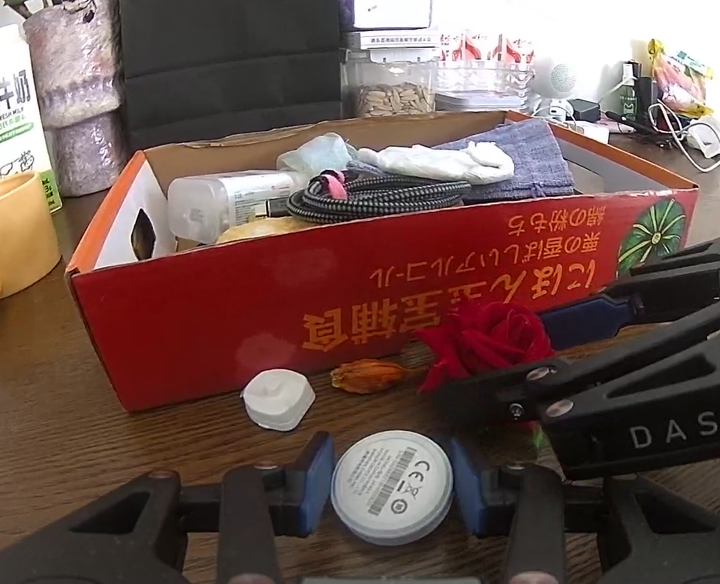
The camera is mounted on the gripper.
> Looking at this photo, is the white round disc located at [391, 490] farther from the camera than the brown table located at [41, 445]? Write 1 for yes and 0 for no.
0
> Farther one, the box located at [332, 296] or the yellow mug located at [2, 245]?
the yellow mug
> From the camera, how far is the small white cap located at [279, 400]? Give it in cm.
~19 cm
> Between the yellow mug located at [2, 245] and the brown table located at [41, 445], how far is it? Give it in cm.
~19 cm
> Is the rose located at [488, 338] at less than 34 cm from the camera? Write 1 for yes and 0 for no.
1
> camera to the spot at pixel [87, 525] longer than camera to the dried orange bud located at [371, 377]? Write 1 for yes and 0 for no.
0
> Tell me how far into the scene the spot at pixel [229, 68] sits, measured from the camera. Give it in cm.
~50 cm
